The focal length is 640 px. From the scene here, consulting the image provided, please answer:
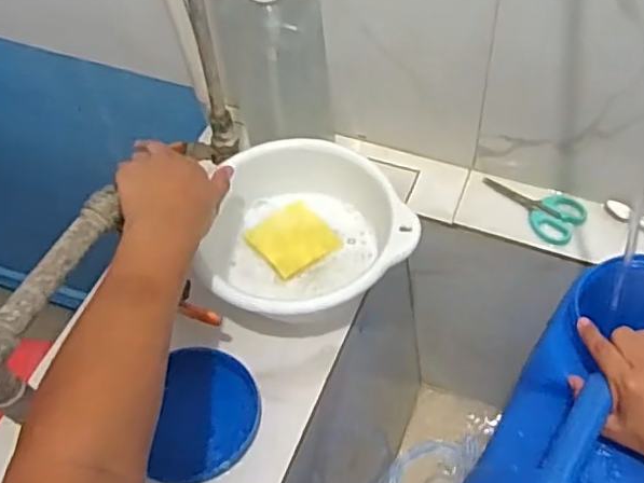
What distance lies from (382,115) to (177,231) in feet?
1.089

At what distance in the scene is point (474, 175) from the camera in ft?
2.498

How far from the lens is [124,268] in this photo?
489mm

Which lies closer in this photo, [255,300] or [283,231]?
[255,300]

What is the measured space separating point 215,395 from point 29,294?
0.185m

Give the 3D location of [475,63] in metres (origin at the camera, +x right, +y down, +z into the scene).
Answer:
(0.156, -0.178, 0.655)

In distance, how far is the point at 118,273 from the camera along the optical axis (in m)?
0.484

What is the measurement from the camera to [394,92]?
2.408 ft

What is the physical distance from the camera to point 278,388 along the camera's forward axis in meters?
0.629

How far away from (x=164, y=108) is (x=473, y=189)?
1.543ft

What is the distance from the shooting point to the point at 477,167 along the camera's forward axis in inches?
29.70

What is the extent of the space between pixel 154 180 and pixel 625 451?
1.505ft

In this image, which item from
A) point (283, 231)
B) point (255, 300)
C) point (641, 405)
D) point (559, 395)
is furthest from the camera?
point (283, 231)

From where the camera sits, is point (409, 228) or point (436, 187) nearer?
point (409, 228)

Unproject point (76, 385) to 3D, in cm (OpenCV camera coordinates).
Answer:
(-14.1, 8.5, 39.5)

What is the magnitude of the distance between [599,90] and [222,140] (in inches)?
14.87

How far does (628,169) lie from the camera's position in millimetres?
647

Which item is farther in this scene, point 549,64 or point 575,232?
point 575,232

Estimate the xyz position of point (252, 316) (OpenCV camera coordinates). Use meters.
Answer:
(-0.068, 0.079, 0.679)

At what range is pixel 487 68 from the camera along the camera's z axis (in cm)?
65.0

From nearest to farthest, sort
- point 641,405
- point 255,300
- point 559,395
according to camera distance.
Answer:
point 641,405, point 559,395, point 255,300

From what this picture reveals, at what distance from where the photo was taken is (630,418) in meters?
0.471

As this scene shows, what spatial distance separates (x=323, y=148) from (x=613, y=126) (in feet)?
0.961
